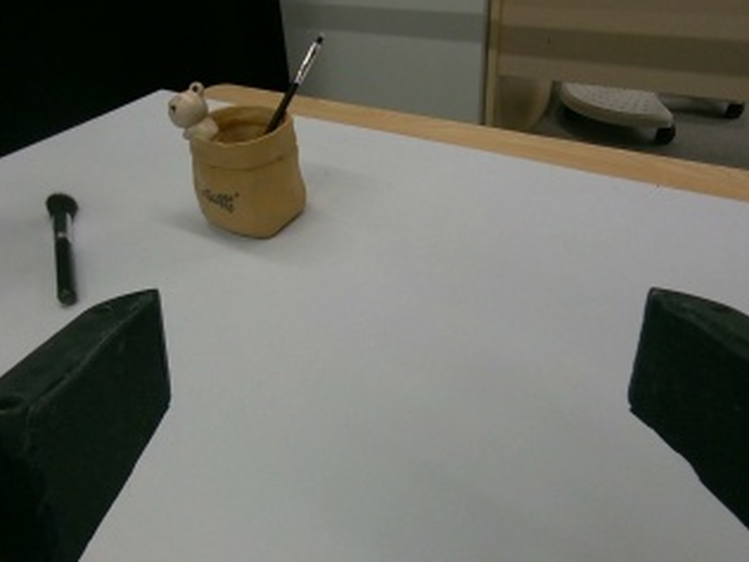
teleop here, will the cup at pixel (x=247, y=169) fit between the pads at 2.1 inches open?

no

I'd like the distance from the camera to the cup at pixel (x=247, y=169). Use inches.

13.8 inches

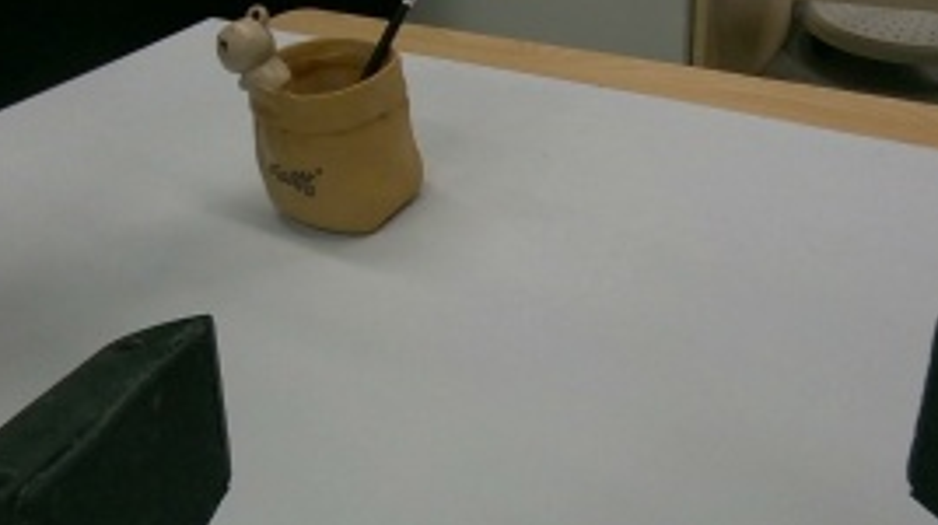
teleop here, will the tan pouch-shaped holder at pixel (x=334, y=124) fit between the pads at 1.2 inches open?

no

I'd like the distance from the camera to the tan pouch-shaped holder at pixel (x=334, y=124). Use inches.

13.7 inches

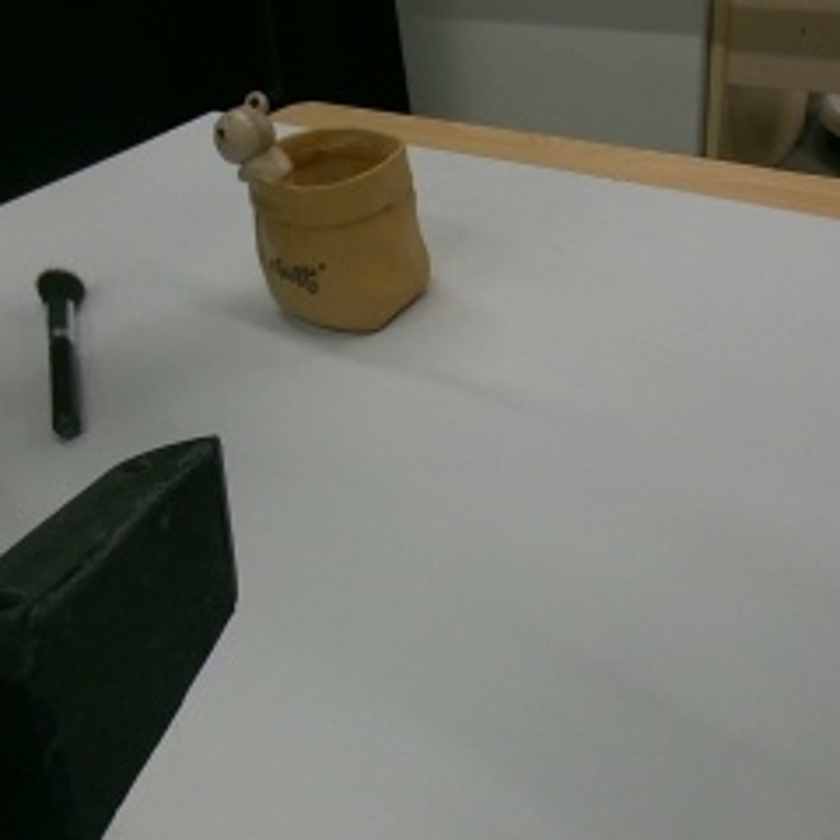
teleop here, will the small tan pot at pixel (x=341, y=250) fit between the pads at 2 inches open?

no

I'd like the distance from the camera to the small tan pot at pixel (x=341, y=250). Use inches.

13.5 inches

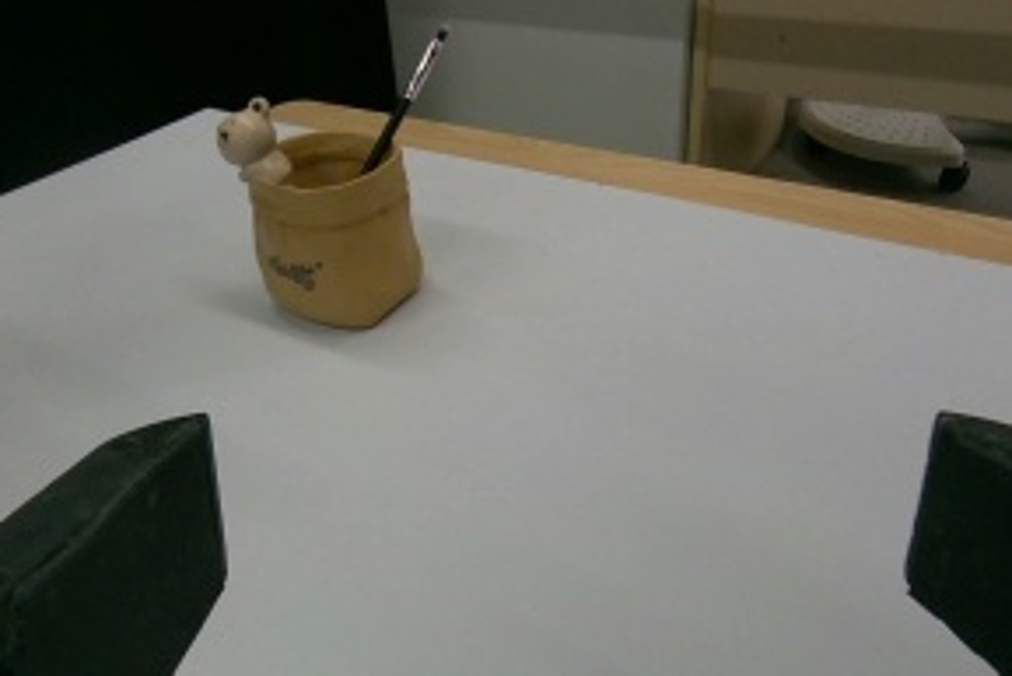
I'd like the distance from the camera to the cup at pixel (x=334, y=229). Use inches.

13.8 inches

